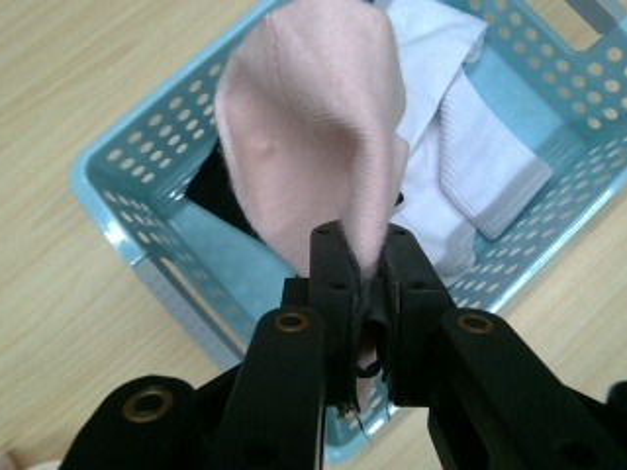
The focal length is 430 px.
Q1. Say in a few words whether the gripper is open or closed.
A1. Closed on pink fabric

Q2. Let me check the distance from the blue basket @ <612, 126> to pixel <173, 349>. Answer in a sentence.
A2. Pixel <173, 349> lies at a distance from the blue basket @ <612, 126> of about 339 mm.

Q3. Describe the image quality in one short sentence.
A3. The photo is evenly lit but slightly soft and grainy.

Q4. From the camera's point of view, how much farther is the blue basket @ <612, 126> than pixel <228, 47>? Answer in a sentence.
A4. Along the depth axis, the blue basket @ <612, 126> lies beyond pixel <228, 47> by 41 mm.

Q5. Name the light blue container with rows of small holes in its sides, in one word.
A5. Basket

